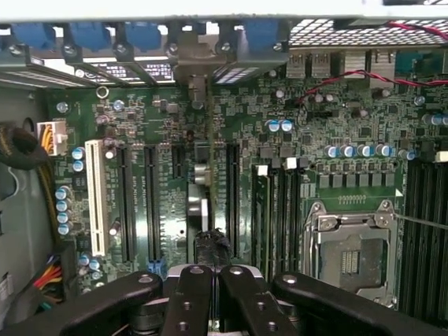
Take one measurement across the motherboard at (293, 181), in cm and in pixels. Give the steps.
True span ≈ 30.3 cm
Edge pixels: (55, 164), (442, 193)
Apparent span = √((442 − 55)² + (193 − 164)²) = 388 px
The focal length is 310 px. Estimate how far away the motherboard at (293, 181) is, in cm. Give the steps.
Depth = focal length × true span / apparent span = 310 × 30.3 / 388 = 24.2 cm
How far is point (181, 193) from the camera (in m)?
0.239
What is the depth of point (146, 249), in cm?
24.3
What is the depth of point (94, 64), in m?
0.135
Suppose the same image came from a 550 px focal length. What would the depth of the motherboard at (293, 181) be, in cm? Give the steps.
Depth = focal length × true span / apparent span = 550 × 30.3 / 388 = 43.0 cm
